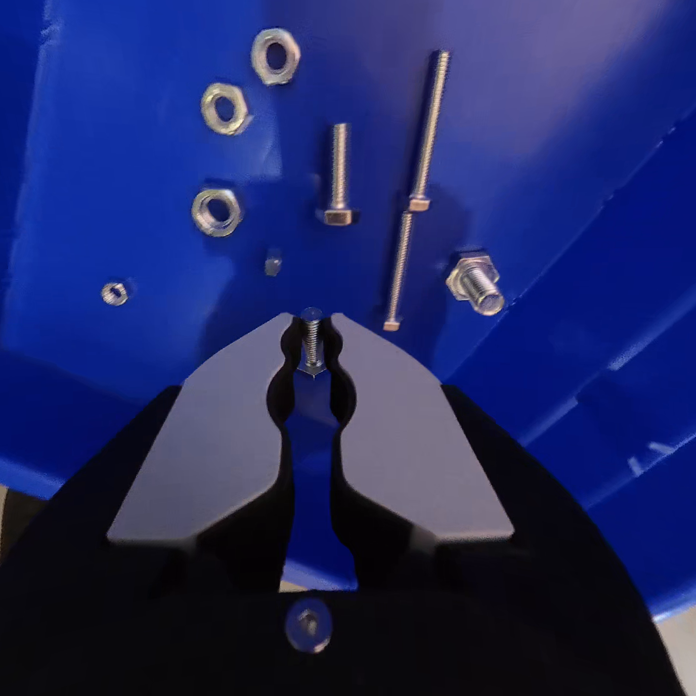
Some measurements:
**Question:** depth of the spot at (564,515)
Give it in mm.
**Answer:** Looks like 71 mm.

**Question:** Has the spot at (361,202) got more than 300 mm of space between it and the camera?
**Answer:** no

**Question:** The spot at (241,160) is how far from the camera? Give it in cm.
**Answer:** Looks like 13.5 cm.

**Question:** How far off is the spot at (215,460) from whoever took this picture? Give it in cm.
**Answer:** Around 7.6 cm.

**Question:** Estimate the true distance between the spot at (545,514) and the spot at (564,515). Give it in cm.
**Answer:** Around 0.3 cm.

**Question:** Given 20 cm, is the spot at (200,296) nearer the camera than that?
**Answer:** yes

